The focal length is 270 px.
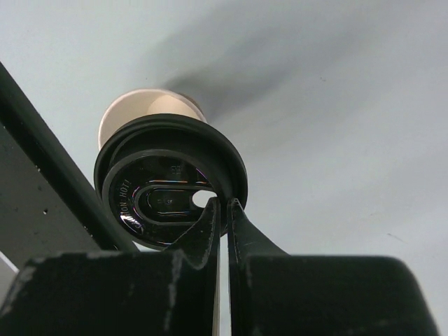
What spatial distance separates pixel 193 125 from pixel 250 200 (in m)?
0.20

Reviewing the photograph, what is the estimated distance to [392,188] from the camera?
321 mm

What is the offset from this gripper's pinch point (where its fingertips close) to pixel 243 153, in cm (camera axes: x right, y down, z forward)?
(1.9, -3.6, 15.7)

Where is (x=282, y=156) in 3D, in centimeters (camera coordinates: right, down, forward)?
(6.2, -1.5, 30.7)

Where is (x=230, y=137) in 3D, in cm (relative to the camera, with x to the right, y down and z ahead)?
(0.4, -3.5, 30.0)

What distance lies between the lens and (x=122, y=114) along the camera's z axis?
205mm

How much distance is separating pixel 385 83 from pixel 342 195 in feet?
0.43

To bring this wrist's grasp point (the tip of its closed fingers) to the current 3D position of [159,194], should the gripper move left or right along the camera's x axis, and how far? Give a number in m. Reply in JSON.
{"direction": "left", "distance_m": 0.036}

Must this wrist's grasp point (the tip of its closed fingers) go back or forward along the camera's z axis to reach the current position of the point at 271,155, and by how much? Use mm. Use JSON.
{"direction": "forward", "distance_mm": 157}

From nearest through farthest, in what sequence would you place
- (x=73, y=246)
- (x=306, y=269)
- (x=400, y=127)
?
(x=306, y=269)
(x=400, y=127)
(x=73, y=246)

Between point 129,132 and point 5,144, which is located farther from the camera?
point 5,144

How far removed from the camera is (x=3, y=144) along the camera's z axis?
302 mm

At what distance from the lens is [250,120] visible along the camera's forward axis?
0.29 meters

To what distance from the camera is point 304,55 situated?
0.880 feet

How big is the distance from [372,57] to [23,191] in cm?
41.4

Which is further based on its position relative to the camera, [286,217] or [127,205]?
[286,217]

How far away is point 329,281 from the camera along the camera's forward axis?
32mm

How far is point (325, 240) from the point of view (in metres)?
0.35

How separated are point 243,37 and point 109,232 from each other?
0.924 ft

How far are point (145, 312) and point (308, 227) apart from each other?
335mm

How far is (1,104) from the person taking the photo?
0.955 feet

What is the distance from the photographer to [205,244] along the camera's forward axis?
0.272 feet

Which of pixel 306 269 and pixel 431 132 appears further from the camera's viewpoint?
pixel 431 132

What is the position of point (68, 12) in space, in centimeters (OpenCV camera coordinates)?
(-15.1, -15.0, 25.6)

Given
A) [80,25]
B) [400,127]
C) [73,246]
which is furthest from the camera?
[73,246]

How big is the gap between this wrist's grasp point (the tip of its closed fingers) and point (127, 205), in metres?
0.05

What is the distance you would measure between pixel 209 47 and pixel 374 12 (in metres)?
0.16
